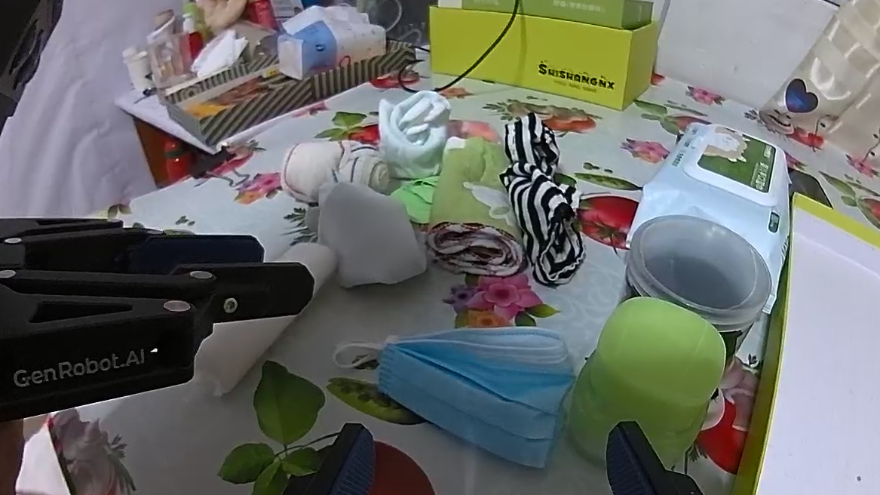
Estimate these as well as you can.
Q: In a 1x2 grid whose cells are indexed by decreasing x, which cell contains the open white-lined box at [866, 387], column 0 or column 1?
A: column 0
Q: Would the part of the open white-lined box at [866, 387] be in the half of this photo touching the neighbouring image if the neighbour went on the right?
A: yes
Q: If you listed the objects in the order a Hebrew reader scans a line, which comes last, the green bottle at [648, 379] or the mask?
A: the mask
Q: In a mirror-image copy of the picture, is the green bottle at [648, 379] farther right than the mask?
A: no
